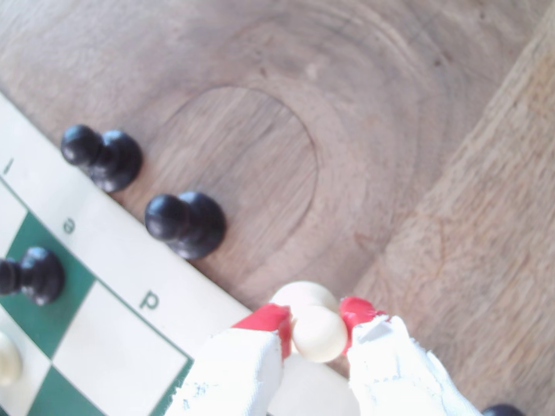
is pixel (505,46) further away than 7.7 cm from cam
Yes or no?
yes
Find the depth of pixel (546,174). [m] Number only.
0.130
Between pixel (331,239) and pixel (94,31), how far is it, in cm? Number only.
11.5
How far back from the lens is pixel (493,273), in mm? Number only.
128
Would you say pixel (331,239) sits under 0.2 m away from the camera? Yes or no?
yes
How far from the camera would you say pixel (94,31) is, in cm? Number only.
15.4
